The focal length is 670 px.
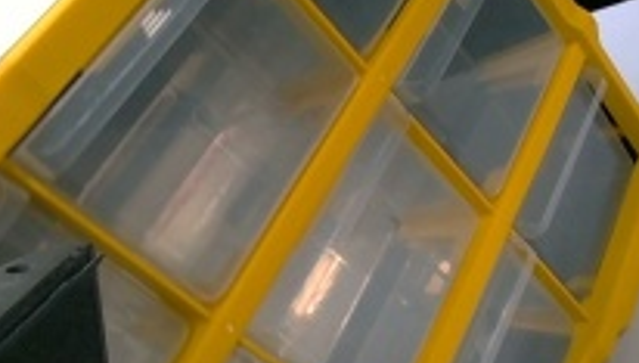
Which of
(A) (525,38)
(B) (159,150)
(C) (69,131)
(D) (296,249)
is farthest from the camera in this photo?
(A) (525,38)

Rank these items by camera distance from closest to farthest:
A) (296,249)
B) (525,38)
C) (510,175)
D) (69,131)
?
(69,131), (296,249), (510,175), (525,38)

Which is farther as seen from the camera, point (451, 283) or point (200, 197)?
point (451, 283)

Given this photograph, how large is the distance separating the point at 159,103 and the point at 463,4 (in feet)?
0.504

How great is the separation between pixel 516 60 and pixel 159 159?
0.668ft

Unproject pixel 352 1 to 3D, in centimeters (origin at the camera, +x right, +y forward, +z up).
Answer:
(1.4, 28.3, 7.4)

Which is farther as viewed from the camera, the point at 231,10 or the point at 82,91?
the point at 231,10

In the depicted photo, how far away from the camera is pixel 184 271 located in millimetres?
223

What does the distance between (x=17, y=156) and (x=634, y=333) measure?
319 mm

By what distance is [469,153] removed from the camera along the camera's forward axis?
0.317 meters

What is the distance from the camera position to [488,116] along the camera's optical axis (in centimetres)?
32.8

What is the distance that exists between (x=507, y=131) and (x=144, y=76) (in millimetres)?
192

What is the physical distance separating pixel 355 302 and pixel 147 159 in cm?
10.2

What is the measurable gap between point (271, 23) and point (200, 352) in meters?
0.123

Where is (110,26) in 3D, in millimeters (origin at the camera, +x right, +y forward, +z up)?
(-64, 213, 48)

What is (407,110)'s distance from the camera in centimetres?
28.9

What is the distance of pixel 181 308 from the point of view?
0.726 feet

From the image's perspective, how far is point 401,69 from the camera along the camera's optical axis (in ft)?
0.937

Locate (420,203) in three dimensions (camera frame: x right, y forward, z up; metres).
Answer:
(0.045, 0.297, -0.010)

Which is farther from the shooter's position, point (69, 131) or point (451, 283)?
point (451, 283)

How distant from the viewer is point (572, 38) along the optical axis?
0.368m

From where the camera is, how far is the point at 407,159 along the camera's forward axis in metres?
0.294

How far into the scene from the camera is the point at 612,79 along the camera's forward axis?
1.240 ft
